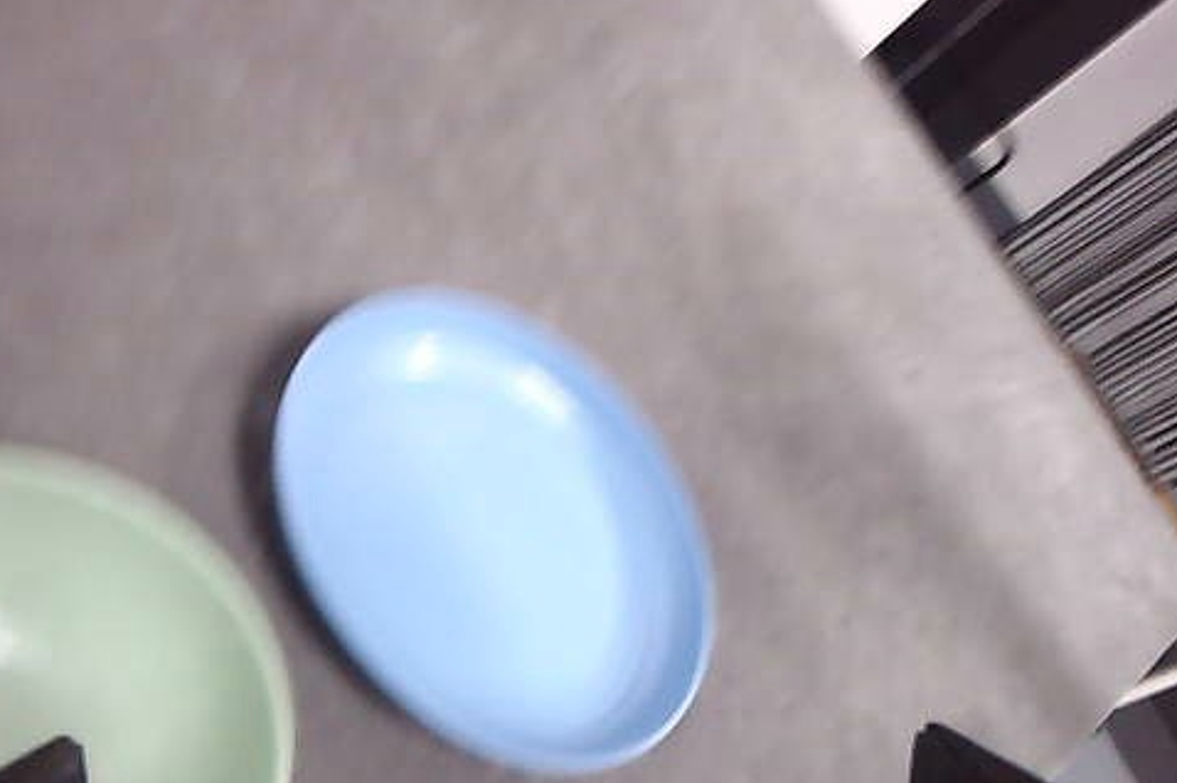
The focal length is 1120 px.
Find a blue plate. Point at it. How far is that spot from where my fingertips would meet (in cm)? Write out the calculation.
Where the fingertips would meet: pixel (512, 762), depth ~ 12.3 cm
Blue plate: pixel (493, 530), depth ~ 44.6 cm
Forward = object depth - fingertip depth = 44.6 - 12.3 = 32.3 cm
Right of the fingertips ~ -0.5 cm
Down from the fingertips ~ -1.5 cm
Total distance = sqrt(forward**2 + right**2 + down**2) = sqrt(32.3**2 + (-0.5)**2 + (-1.5)**2) = 32.3 cm
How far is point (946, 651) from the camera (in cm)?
61.7
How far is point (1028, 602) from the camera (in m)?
0.702
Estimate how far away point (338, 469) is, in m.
0.410
